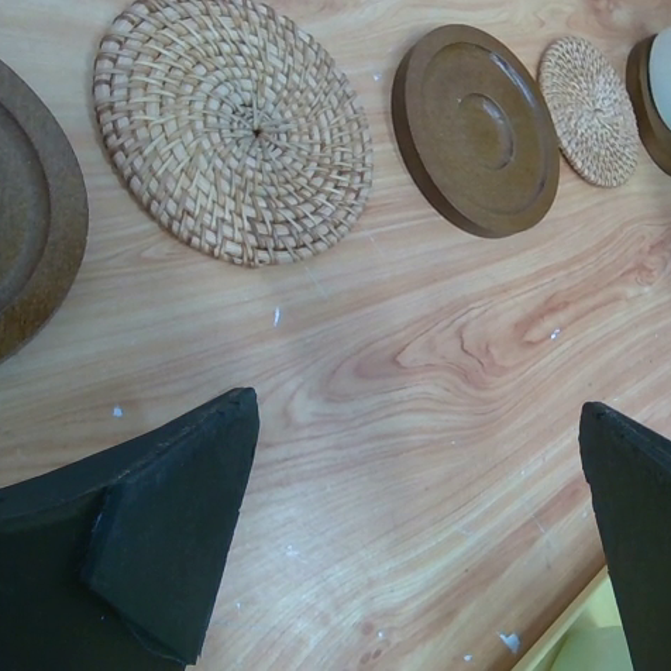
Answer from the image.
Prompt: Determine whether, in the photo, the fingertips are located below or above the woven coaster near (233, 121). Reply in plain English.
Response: In the photo, the fingertips are below the woven coaster near (233, 121).

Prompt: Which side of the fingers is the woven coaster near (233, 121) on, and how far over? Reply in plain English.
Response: To line the gripper up with the woven coaster near (233, 121), it needs to move 7 centimeters to the left.

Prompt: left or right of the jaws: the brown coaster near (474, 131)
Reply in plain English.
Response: In this image, the brown coaster near (474, 131) sits on the gripper's right.

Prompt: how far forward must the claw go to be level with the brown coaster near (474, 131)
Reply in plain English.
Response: To be level with the brown coaster near (474, 131), the gripper must still advance 18 centimeters.

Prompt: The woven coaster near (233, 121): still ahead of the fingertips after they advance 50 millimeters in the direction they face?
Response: yes

